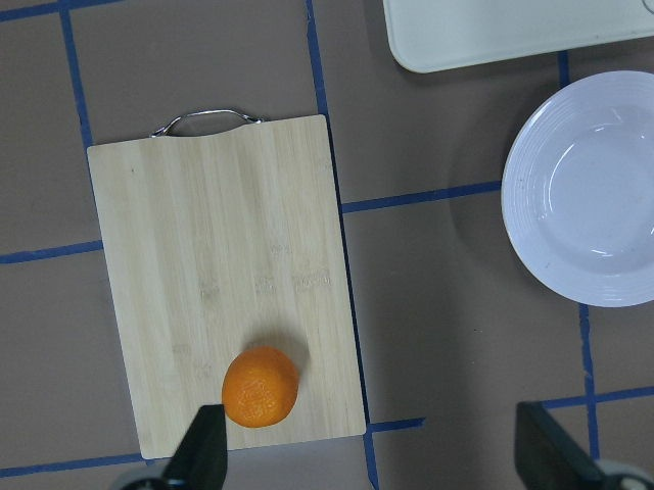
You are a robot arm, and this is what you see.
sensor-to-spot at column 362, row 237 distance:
483 millimeters
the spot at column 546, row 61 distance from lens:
463 millimeters
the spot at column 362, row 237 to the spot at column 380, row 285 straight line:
53 millimeters
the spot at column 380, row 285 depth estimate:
488 millimeters
